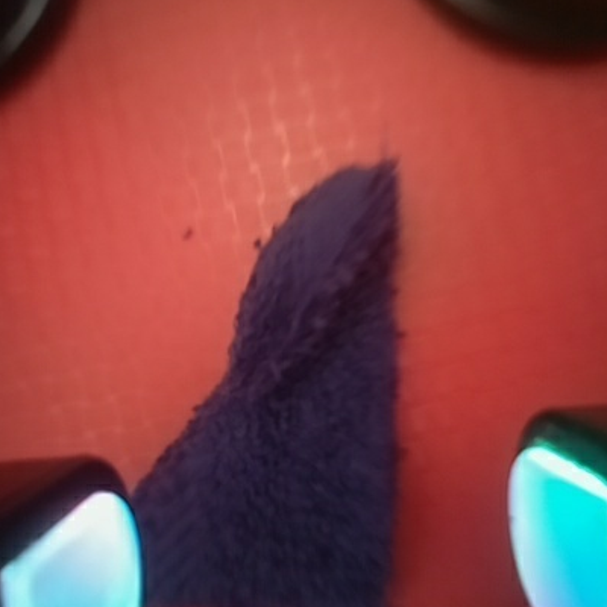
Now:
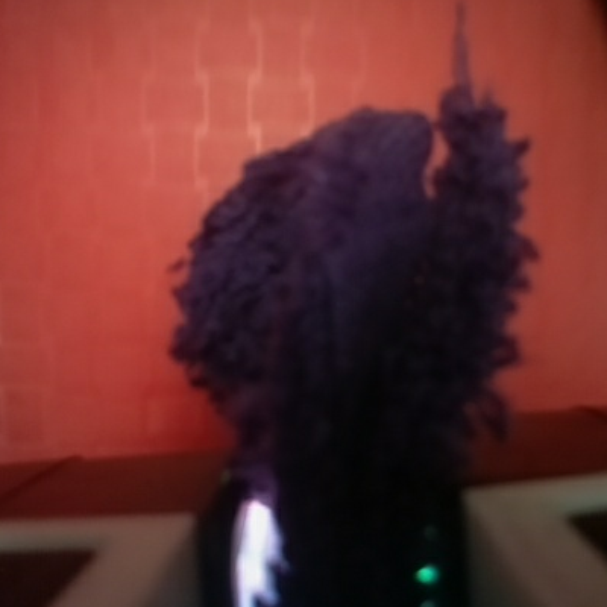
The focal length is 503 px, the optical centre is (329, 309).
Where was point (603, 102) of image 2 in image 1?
[453, 53]
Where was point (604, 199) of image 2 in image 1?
[470, 118]
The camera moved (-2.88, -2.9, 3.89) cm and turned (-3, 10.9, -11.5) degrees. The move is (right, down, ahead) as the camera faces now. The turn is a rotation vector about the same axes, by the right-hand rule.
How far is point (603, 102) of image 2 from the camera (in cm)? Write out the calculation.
Same point in image 1: (453, 53)
Lens distortion: too large to triangulate
Estimated depth: about 8.8 cm
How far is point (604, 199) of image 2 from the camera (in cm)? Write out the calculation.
Same point in image 1: (470, 118)
Lens distortion: too large to triangulate
Estimated depth: about 8.9 cm
